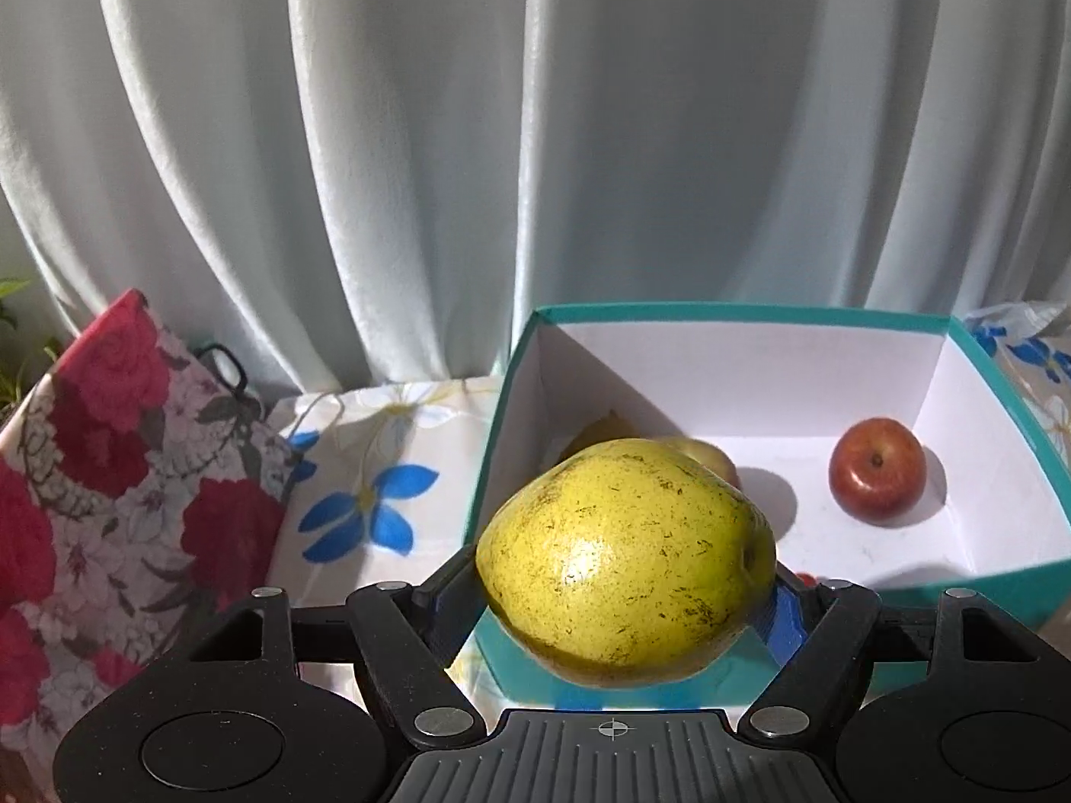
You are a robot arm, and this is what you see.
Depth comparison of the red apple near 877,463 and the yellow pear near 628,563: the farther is the red apple.
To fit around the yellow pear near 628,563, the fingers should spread 52 millimeters.
